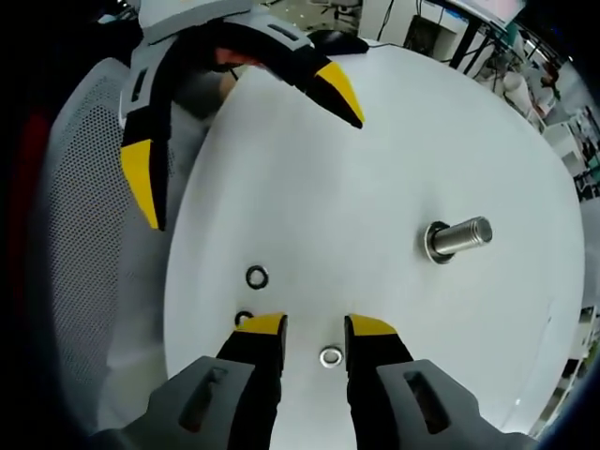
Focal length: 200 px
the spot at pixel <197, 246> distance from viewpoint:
6 inches
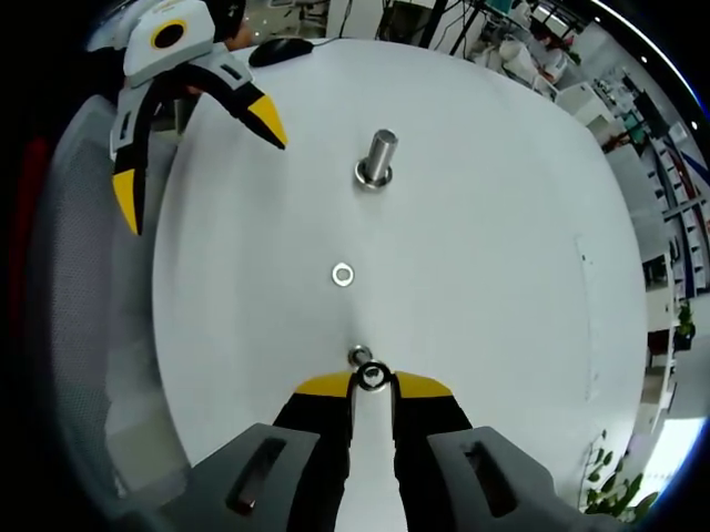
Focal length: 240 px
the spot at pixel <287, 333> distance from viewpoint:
7 inches
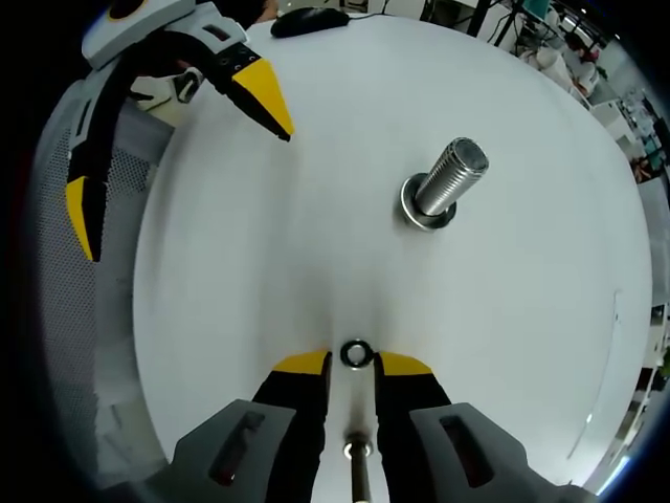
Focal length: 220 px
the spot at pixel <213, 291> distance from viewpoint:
5 inches
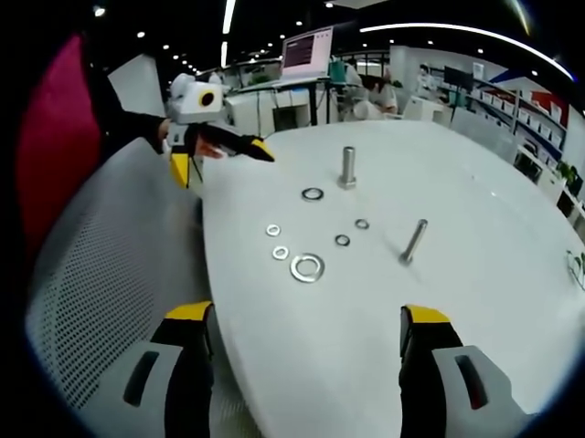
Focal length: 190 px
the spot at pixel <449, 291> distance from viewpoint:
6 inches
